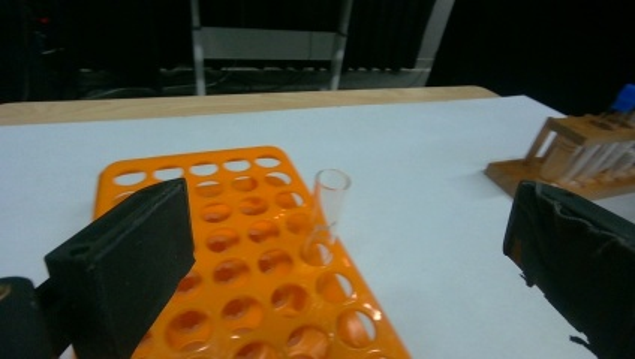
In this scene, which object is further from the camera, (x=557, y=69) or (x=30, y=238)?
(x=557, y=69)

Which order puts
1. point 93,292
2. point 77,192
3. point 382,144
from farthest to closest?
1. point 382,144
2. point 77,192
3. point 93,292

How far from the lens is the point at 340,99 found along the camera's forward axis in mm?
517

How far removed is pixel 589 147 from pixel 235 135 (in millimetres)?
346

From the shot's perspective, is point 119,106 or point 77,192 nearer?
point 77,192

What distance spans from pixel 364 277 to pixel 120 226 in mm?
188

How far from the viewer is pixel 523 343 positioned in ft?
0.667

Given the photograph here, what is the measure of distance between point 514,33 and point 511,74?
13.6cm

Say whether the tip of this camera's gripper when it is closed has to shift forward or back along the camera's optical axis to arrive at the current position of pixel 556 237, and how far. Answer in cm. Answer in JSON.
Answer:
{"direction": "back", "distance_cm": 4.3}

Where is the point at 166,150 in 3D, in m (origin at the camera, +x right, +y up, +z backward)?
(-0.144, 0.028, -0.311)

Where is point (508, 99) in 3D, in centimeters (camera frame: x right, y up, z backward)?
(34.9, 14.6, -58.5)

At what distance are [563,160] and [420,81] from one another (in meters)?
2.423

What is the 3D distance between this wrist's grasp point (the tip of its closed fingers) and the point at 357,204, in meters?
0.179

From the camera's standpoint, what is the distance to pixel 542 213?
0.073 m

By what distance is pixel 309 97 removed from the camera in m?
0.508

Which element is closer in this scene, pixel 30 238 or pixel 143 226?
pixel 143 226

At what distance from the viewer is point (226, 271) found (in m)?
0.163

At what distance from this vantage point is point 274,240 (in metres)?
0.180

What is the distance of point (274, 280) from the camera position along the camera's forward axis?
15.8 cm

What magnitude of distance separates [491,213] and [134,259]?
1.038 feet

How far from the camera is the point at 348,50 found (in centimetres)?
231.7

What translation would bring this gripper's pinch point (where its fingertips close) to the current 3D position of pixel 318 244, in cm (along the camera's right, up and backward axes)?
(-1.0, -2.7, -5.6)

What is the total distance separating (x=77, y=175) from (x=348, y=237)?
228mm

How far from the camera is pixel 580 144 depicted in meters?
0.269

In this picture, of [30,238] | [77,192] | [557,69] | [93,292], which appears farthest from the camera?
[557,69]

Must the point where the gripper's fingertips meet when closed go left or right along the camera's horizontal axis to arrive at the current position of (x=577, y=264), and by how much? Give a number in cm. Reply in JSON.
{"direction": "right", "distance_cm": 4.2}

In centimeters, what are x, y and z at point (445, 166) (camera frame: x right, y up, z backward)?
(14.5, 1.4, -36.3)
